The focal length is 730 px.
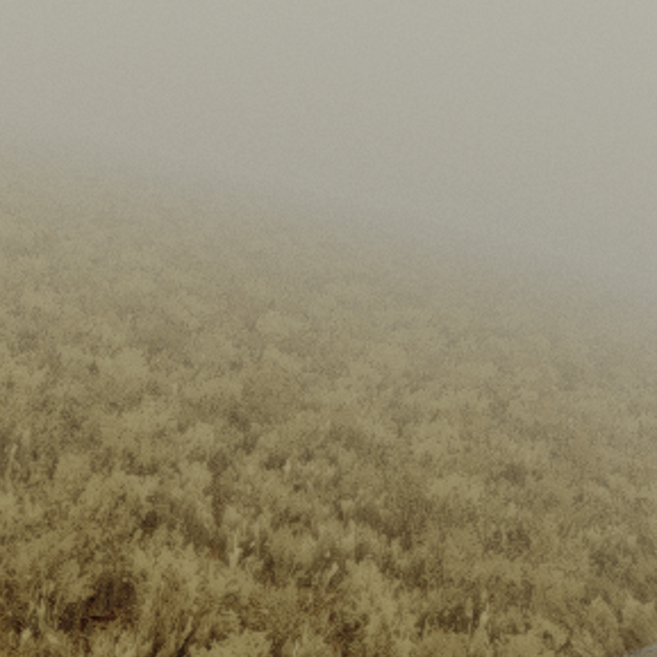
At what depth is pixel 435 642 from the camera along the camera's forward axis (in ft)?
15.7

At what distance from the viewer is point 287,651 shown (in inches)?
195

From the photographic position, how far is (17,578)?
15.6 ft

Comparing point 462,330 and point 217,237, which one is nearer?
point 462,330

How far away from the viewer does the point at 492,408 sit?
11.4 m

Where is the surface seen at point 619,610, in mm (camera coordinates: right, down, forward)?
(2404, 2228, 6264)

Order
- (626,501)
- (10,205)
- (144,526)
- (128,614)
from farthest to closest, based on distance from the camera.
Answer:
(10,205) → (626,501) → (144,526) → (128,614)

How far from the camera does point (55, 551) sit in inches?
197

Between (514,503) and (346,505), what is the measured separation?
7.24 ft

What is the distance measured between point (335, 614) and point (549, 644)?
5.12 feet

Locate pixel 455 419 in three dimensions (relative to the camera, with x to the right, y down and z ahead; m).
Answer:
(1.61, 1.05, 9.22)

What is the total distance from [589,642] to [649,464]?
460 cm

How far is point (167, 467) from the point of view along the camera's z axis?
6.84m

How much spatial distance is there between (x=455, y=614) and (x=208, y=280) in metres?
8.79

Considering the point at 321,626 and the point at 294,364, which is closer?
the point at 321,626

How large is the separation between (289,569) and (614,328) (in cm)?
1961

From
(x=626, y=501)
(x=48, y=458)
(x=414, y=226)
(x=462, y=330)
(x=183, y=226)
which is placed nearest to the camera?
(x=48, y=458)

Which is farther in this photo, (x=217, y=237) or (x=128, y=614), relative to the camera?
(x=217, y=237)

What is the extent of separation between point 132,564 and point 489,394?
732 cm

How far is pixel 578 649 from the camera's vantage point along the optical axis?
5538 millimetres

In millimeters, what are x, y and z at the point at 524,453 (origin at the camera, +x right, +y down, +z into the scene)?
(2439, 1459, 9177)
